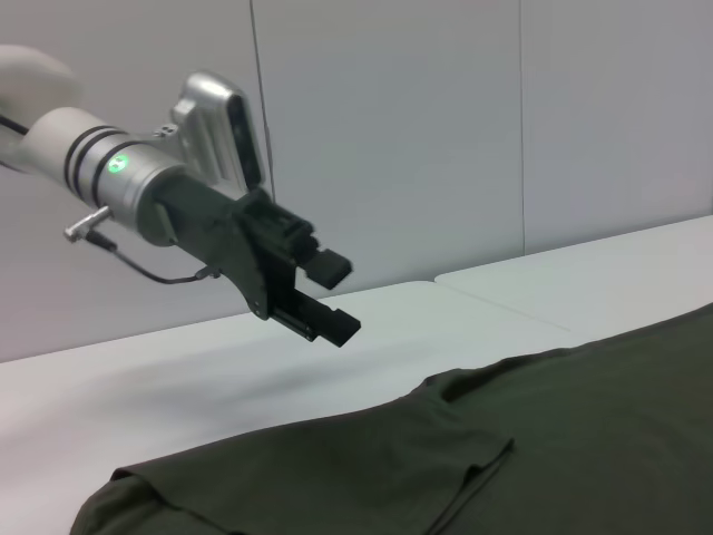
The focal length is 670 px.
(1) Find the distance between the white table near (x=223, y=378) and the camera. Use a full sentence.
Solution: Measured from the camera, the white table near (x=223, y=378) is 656 millimetres away.
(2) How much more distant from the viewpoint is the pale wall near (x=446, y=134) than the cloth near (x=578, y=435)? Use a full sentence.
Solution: The depth of the pale wall near (x=446, y=134) exceeds that of the cloth near (x=578, y=435) by 473 millimetres.
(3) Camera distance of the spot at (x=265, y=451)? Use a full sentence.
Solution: From the lens, the spot at (x=265, y=451) is about 477 millimetres away.
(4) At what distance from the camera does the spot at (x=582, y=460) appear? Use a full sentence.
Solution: Measured from the camera, the spot at (x=582, y=460) is 437 millimetres away.
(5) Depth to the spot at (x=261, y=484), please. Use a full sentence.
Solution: Along the camera's viewing axis, the spot at (x=261, y=484) is 439 millimetres out.
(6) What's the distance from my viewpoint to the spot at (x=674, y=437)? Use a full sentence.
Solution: The range from the camera to the spot at (x=674, y=437) is 460 millimetres.
